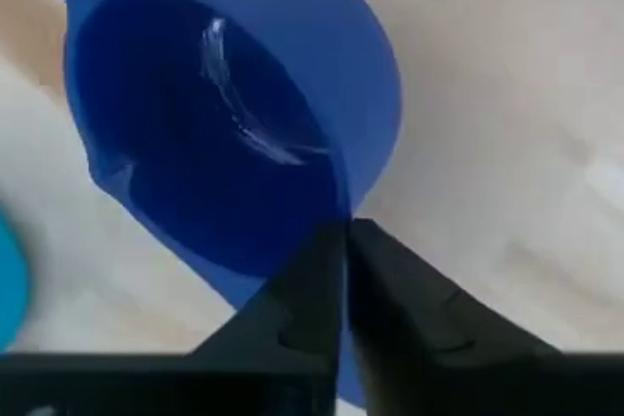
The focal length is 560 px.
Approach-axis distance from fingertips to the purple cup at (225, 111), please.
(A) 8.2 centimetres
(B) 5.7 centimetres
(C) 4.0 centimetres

B

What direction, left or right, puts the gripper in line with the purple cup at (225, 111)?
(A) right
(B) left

B

